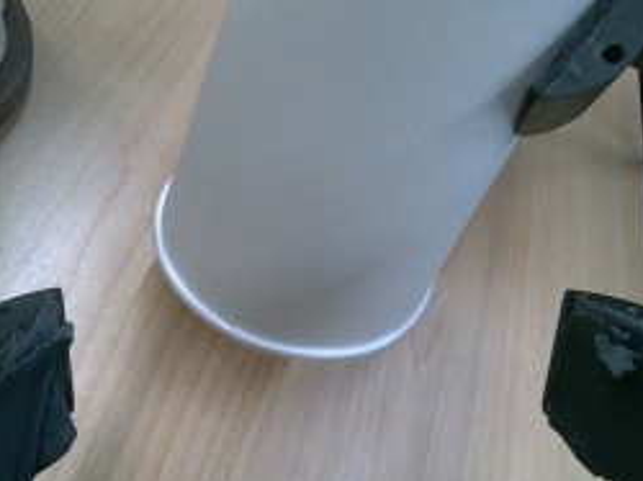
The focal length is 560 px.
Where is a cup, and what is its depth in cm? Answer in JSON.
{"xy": [353, 137], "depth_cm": 11.1}
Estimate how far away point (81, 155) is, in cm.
19.8
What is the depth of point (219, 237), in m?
0.142
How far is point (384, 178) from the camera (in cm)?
11.6
